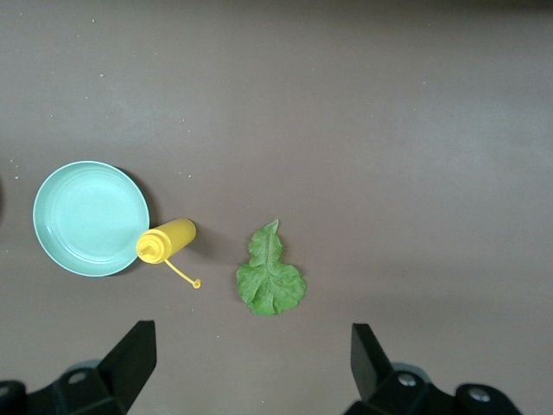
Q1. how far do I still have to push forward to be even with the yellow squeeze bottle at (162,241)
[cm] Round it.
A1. 28 cm

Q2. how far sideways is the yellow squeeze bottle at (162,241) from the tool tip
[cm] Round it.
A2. left 14 cm

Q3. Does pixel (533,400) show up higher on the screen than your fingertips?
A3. no

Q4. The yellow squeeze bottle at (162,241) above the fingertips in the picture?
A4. yes

